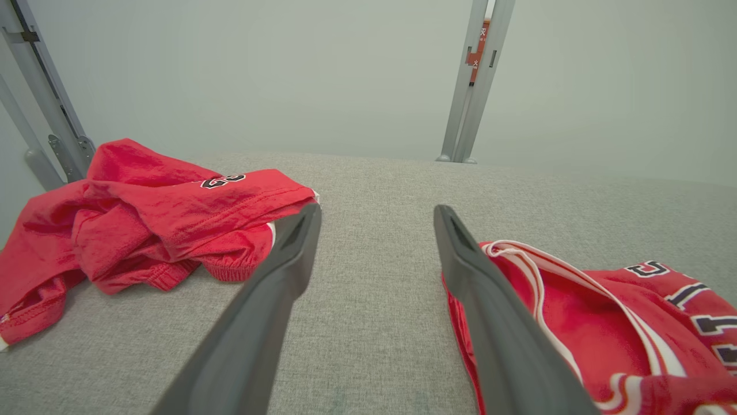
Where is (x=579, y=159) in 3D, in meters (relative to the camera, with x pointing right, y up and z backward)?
(0.559, 0.100, -0.727)

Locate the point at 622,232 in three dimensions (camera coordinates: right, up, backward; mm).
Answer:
(284, -39, -303)

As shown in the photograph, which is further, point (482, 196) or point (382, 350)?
point (482, 196)

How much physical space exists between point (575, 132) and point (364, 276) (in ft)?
2.376

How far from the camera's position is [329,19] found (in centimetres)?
58.2

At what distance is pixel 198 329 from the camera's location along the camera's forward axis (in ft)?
0.642

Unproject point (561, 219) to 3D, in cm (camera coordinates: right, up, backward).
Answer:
(22.1, -2.4, -31.5)

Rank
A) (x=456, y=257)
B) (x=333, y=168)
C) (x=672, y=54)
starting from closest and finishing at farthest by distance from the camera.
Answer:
(x=456, y=257) → (x=333, y=168) → (x=672, y=54)

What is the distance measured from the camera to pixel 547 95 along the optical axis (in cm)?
64.2

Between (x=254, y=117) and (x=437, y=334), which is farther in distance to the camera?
(x=254, y=117)

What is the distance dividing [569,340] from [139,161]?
36.5cm

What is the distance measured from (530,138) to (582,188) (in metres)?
0.360

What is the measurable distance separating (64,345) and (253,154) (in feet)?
1.008

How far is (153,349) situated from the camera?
184 millimetres

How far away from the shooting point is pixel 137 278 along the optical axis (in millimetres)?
205

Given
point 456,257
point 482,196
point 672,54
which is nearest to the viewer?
point 456,257

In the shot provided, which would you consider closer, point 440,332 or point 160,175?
point 440,332

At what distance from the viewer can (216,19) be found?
1.916 feet

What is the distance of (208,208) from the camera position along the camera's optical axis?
218mm

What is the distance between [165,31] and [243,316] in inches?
30.75

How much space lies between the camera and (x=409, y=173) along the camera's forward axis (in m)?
0.394

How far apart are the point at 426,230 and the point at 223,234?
7.36 inches

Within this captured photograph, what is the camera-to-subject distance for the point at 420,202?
32.9 centimetres
